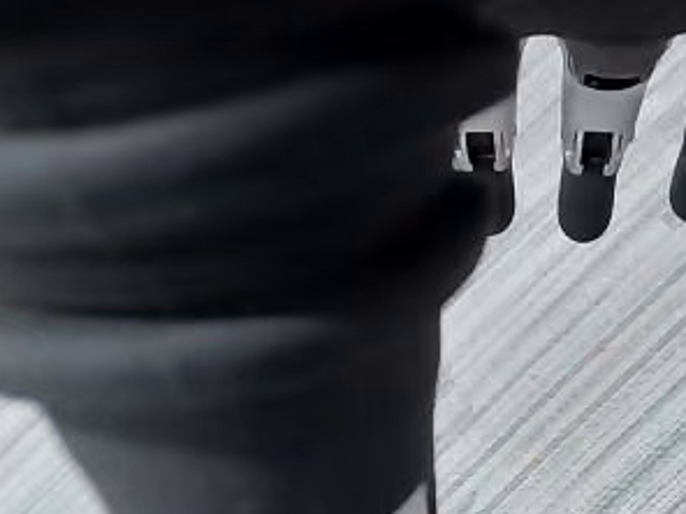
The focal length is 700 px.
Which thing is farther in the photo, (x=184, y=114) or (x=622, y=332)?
(x=622, y=332)

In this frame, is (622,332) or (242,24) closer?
(242,24)

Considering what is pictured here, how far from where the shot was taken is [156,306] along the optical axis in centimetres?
6.0

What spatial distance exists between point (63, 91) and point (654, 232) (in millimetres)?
831

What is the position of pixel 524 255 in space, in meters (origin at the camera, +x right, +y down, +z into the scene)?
(0.236, -0.001, 0.890)

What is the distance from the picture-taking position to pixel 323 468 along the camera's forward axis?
0.212ft

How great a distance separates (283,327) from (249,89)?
0.063 ft

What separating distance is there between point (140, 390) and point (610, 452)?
2.333 feet

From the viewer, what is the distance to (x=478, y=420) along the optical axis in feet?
2.61

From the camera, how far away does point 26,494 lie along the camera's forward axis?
1.32 metres

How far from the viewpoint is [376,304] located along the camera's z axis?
0.06 meters

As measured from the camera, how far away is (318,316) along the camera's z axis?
0.197 feet

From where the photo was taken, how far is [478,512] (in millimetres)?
733

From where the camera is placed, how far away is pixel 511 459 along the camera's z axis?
2.446 ft

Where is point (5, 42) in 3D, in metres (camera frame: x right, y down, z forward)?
(-0.020, -0.013, 0.049)

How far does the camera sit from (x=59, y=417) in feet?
0.21

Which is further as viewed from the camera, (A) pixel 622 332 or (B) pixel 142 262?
(A) pixel 622 332

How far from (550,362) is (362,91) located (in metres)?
0.78

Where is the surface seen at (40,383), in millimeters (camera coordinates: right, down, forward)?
(-24, 10, 62)

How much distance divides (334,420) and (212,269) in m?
0.02
